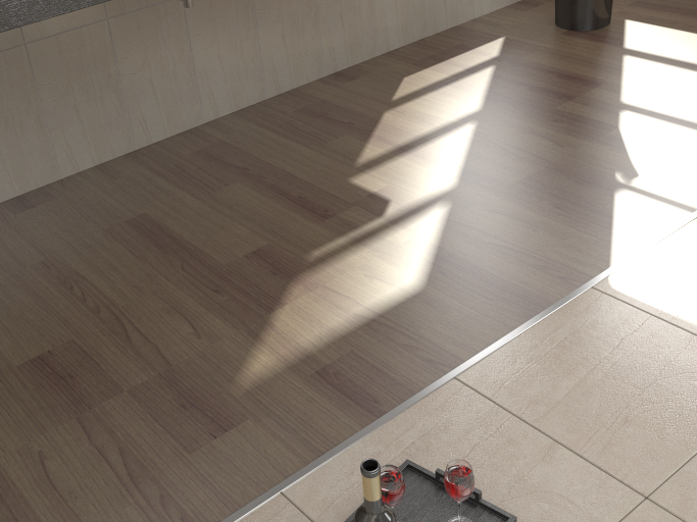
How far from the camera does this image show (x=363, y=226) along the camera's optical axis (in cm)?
270

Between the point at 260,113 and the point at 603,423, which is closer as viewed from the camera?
the point at 603,423

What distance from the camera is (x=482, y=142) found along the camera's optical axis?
3119 mm

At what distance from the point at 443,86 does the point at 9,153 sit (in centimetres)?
166

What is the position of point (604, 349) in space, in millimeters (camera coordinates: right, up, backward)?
(590, -202, -2147)

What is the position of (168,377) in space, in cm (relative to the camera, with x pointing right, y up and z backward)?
(-43, -28, -217)

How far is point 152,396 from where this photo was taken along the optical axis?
83.2 inches

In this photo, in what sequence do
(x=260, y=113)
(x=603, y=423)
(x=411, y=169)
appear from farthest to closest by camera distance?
(x=260, y=113), (x=411, y=169), (x=603, y=423)

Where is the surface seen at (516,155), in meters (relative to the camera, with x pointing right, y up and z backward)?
(0.55, 0.35, -3.01)

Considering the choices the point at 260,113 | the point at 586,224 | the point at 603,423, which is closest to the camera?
the point at 603,423

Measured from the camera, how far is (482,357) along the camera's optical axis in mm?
2146

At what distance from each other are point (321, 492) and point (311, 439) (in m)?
0.15

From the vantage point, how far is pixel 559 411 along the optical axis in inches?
78.1

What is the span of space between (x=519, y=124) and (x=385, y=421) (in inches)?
61.8

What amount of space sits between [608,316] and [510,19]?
2298 millimetres

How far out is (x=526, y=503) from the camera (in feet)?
5.83

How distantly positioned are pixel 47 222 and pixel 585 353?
1.72m

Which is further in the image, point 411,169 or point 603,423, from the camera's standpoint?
point 411,169

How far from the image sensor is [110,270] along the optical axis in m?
2.60

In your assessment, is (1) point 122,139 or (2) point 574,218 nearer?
(2) point 574,218

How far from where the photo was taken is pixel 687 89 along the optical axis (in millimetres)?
3354

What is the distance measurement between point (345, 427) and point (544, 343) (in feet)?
1.75

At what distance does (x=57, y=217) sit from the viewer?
9.50 ft
